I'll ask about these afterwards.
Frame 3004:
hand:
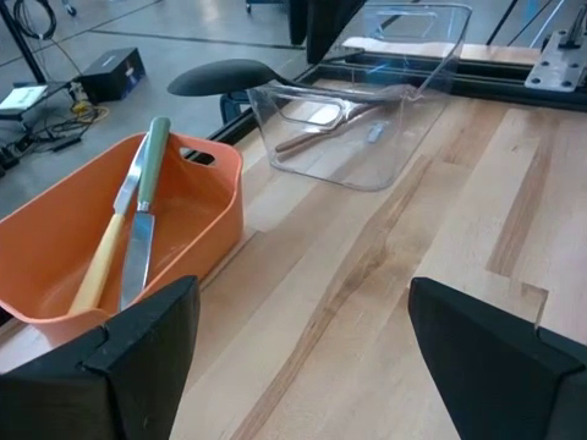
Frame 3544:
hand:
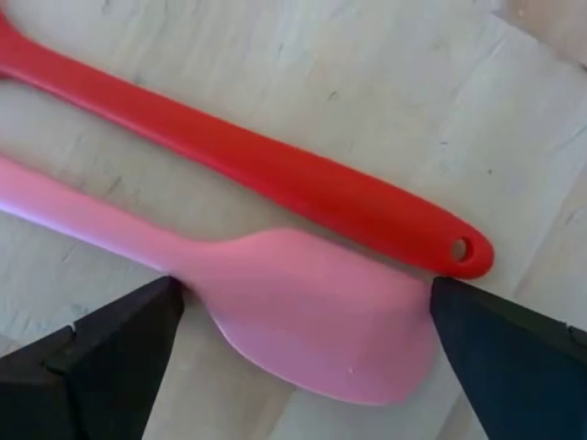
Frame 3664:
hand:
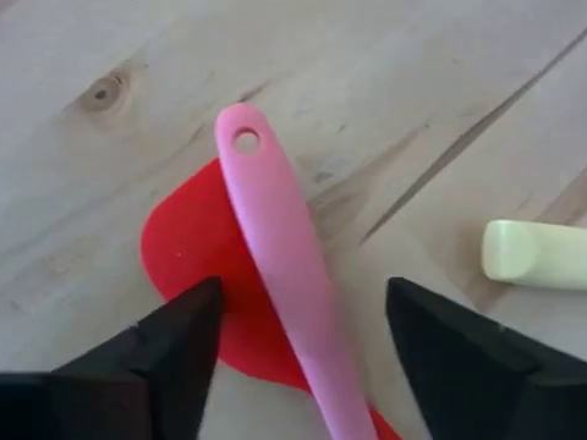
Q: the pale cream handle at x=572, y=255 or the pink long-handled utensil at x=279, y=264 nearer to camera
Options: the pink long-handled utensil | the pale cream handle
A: the pink long-handled utensil
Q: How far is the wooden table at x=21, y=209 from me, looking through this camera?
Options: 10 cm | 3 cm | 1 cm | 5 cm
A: 10 cm
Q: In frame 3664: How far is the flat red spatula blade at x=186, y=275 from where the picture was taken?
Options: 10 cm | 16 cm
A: 10 cm
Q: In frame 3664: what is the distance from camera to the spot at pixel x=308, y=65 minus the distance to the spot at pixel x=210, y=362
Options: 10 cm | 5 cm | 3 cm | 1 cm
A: 3 cm
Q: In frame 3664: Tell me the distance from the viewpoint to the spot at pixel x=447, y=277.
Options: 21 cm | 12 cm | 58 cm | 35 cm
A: 12 cm
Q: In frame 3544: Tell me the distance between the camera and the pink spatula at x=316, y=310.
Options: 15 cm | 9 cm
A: 9 cm
